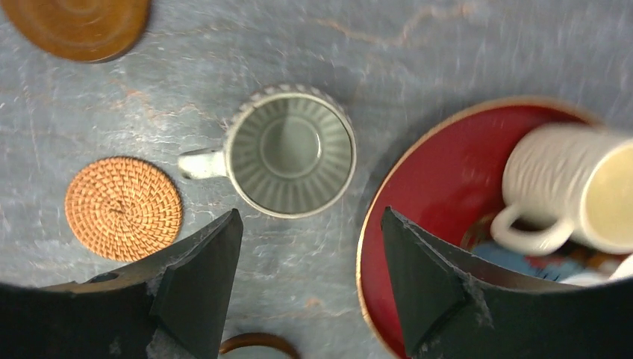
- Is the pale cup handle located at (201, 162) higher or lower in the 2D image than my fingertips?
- Higher
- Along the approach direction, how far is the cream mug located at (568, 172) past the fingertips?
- 8.3 cm
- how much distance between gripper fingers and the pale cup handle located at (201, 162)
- 10.2 cm
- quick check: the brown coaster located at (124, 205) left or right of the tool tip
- Left
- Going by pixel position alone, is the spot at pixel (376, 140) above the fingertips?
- Yes
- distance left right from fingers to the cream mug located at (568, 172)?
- Right: 20.2 cm
